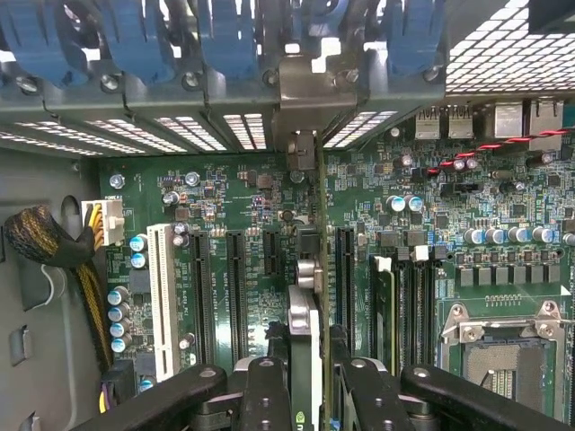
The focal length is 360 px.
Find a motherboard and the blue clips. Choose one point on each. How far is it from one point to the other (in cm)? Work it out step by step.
Motherboard: at (234, 198), depth ~ 20.0 cm
Blue clips: at (225, 37), depth ~ 7.6 cm
Difference across the image ~ 3.2 cm
Depth difference = 20.0 - 7.6 = 12.4 cm
Total distance = sqrt(difference across the image**2 + depth difference**2) = sqrt(3.2**2 + 12.4**2) = 12.8 cm
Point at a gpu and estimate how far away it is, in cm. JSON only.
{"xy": [305, 314], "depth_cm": 13.7}
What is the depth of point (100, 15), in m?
0.08
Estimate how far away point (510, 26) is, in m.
0.10
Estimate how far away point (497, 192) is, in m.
0.20
